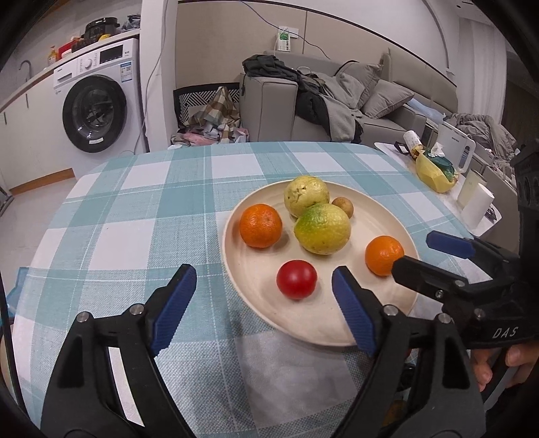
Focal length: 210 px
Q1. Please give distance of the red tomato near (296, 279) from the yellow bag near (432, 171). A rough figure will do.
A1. 73 cm

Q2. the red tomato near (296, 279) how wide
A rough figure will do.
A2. 4 cm

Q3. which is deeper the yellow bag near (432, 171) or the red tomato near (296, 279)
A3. the yellow bag

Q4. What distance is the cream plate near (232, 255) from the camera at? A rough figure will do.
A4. 20 cm

